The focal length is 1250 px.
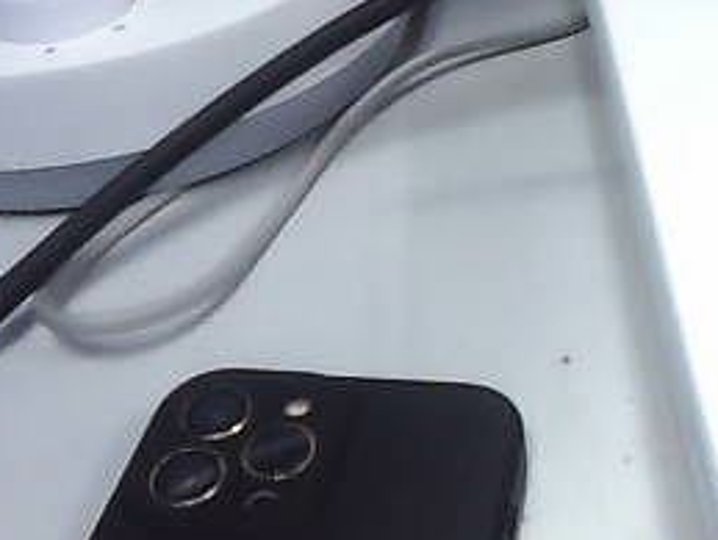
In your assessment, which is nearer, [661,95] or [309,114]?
[661,95]

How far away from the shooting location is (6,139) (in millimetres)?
357

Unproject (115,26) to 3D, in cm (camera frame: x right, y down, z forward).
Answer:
(-6.7, -6.8, 35.4)

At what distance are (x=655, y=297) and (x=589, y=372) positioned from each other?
59 mm

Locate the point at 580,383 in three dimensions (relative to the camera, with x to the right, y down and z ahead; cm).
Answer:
(5.1, 2.6, 28.5)

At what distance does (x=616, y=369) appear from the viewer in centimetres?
28.6

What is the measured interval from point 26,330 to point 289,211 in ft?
0.248

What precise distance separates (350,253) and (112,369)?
68mm

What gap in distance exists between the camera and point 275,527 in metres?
0.251

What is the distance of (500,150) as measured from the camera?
363 millimetres

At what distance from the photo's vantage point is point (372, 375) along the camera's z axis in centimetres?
29.9

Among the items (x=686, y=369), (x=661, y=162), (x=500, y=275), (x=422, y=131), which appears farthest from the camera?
(x=422, y=131)

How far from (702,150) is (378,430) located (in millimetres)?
90

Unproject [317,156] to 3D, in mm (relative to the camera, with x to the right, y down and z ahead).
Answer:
(-12, -33, 370)

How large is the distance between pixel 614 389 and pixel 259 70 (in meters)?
0.135

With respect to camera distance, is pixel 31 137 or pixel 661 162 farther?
pixel 31 137

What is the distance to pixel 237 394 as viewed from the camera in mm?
281

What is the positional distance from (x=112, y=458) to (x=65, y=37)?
0.405 feet

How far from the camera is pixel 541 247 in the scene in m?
0.325

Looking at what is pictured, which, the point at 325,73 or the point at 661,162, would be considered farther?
the point at 325,73

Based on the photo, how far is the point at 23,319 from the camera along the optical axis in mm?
336

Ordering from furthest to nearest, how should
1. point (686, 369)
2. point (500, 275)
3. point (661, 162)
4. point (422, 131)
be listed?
1. point (422, 131)
2. point (500, 275)
3. point (661, 162)
4. point (686, 369)

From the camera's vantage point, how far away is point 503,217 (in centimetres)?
33.8
